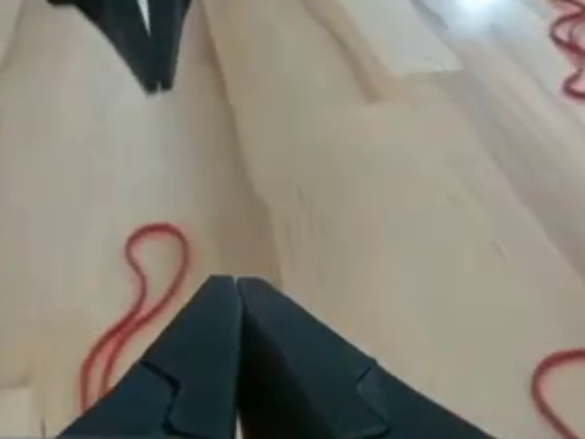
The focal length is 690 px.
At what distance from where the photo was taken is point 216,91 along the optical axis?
15.17 inches

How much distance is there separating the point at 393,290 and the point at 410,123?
119 mm

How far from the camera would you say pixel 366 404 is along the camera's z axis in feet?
0.223

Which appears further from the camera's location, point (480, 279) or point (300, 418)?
point (480, 279)

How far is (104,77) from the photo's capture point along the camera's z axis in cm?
40.1

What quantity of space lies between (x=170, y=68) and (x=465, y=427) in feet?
0.563

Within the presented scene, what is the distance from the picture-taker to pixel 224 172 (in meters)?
0.326

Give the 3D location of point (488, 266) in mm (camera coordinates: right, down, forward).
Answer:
(73, 18, 279)

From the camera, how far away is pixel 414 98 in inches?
14.81

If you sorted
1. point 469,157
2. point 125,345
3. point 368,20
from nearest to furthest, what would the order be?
point 125,345 → point 469,157 → point 368,20

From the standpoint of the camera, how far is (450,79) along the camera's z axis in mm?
392

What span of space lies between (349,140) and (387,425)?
28.9cm

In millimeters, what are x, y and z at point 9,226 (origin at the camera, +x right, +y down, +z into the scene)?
(-127, 4, 293)

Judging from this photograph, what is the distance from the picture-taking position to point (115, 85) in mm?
391

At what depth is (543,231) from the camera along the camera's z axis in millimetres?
296

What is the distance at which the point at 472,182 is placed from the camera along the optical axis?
321 millimetres

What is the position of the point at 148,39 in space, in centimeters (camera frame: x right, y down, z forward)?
(-4.6, -5.8, 21.4)

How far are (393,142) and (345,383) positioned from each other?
28.1 cm

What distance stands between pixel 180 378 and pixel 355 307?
0.195 meters

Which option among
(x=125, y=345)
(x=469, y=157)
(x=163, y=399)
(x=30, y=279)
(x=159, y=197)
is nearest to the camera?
(x=163, y=399)

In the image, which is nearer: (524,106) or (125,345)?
(125,345)

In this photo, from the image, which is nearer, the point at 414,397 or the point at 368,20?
the point at 414,397

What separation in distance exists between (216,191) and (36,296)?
95mm
